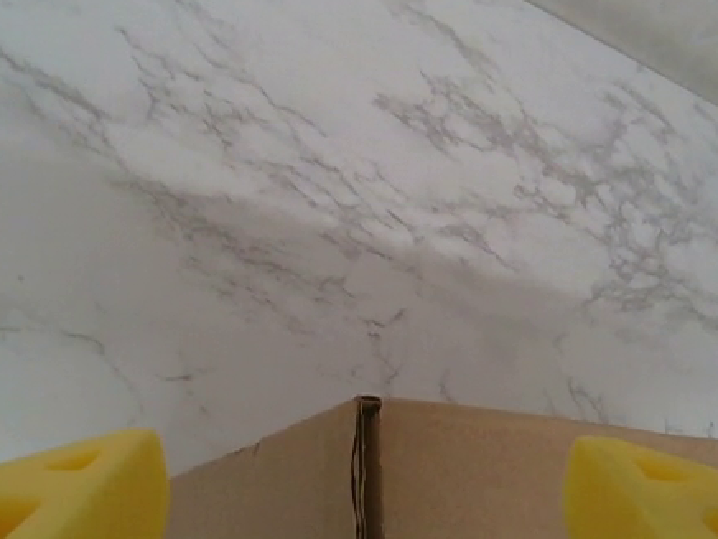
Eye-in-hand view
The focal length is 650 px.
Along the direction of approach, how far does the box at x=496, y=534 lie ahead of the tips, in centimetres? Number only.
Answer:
2.3
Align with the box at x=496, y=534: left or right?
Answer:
right
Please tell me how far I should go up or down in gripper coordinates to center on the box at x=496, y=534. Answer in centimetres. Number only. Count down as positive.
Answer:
4.5
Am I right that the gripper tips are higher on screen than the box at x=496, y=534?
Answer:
yes
